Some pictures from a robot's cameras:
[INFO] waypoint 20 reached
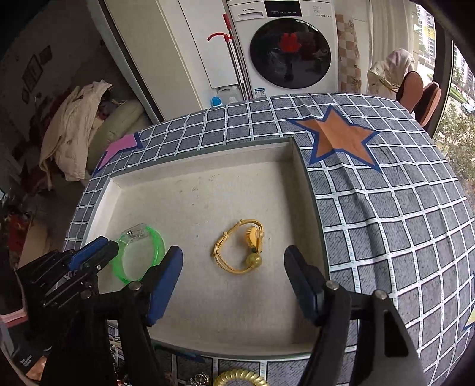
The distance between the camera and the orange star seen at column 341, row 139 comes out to nine inches.
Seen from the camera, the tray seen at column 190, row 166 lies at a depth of nine inches.
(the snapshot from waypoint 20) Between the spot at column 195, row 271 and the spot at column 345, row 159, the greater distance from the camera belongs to the spot at column 345, row 159.
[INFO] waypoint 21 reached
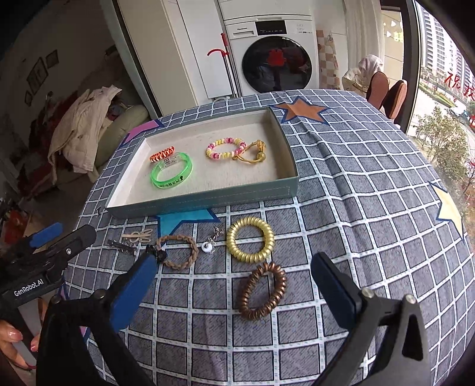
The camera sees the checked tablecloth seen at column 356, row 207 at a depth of seven inches.
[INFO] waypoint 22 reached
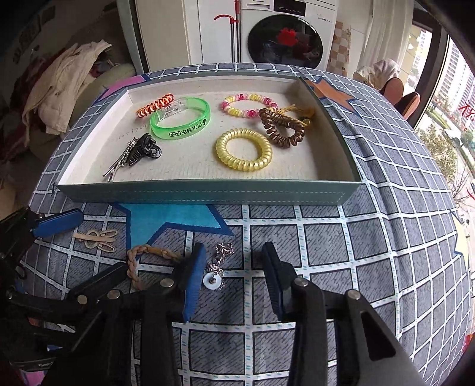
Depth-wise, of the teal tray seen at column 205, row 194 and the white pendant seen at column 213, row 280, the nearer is the white pendant.
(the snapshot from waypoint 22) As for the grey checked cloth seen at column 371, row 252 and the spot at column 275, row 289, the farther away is the grey checked cloth seen at column 371, row 252.
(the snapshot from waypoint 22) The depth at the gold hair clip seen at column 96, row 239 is five inches.
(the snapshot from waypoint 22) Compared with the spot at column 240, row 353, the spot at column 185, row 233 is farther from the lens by two inches.
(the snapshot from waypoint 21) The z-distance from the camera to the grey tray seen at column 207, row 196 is nine inches.
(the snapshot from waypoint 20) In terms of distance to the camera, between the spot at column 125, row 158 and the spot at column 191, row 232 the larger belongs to the spot at column 125, row 158.
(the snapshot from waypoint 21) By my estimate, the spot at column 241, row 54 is thirty-six inches from the camera.
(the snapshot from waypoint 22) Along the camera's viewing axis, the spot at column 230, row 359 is three inches out.
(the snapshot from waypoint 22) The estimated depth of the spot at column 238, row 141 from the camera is seven inches.
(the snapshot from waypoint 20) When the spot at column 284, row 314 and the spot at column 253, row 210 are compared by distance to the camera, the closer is the spot at column 284, row 314.
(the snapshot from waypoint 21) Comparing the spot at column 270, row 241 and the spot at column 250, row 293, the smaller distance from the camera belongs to the spot at column 250, row 293.
